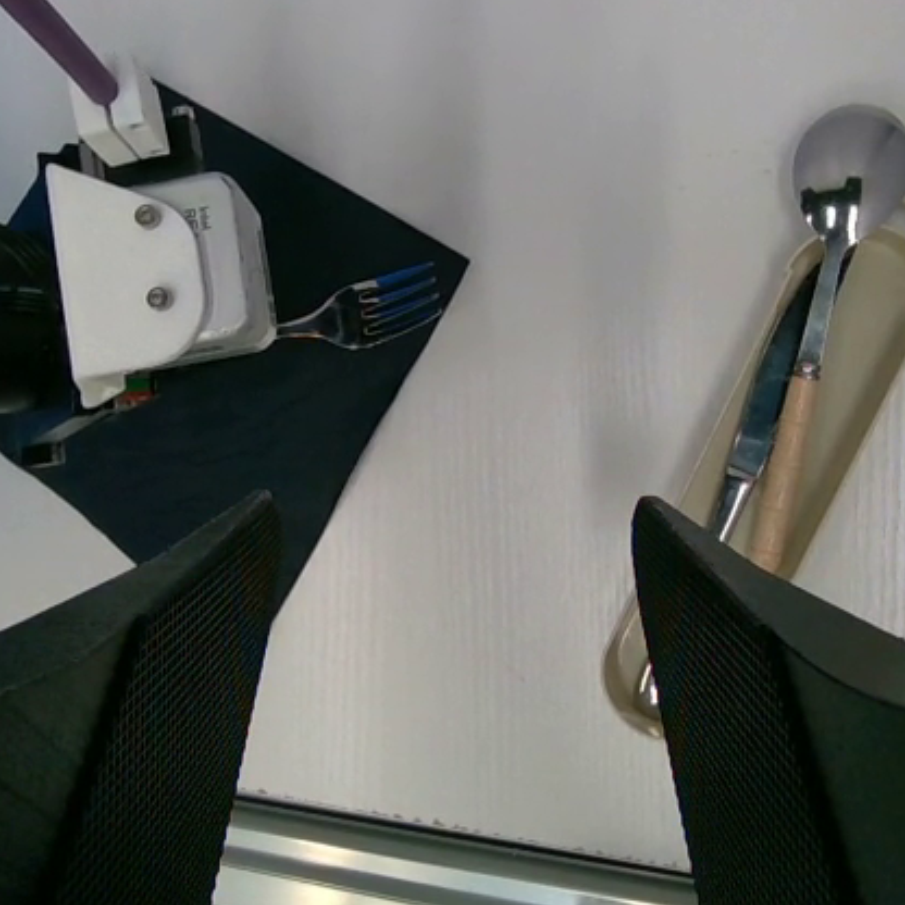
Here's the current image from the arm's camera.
relative to the fork at (364, 316), is the spoon at (851, 166) left or right in the picture? Answer: right
From the gripper, is the beige holder at (886, 301) toward the right or left edge of the image? Answer: right
Ignoring left and right, is the spoon at (851, 166) up or down from the fork at (364, 316) in the picture? Answer: up
